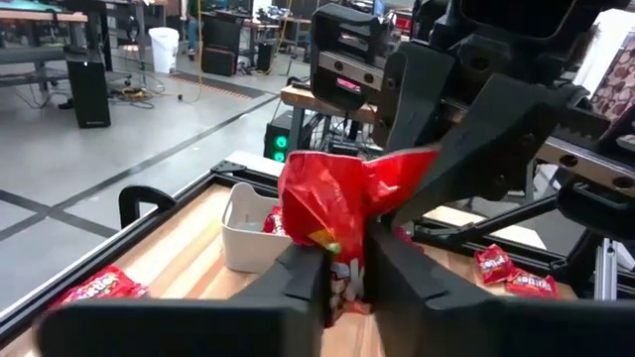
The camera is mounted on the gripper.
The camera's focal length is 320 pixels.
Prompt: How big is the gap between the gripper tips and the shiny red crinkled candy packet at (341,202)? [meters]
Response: approximately 0.023 m

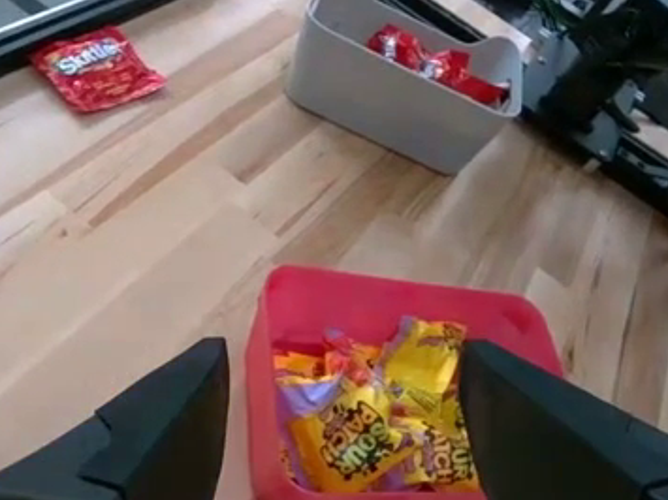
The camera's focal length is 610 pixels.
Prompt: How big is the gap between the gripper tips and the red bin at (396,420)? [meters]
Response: approximately 0.243 m

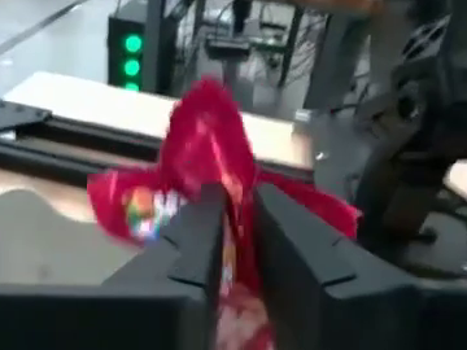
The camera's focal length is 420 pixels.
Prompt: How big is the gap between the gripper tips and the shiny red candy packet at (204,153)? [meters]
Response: approximately 0.016 m

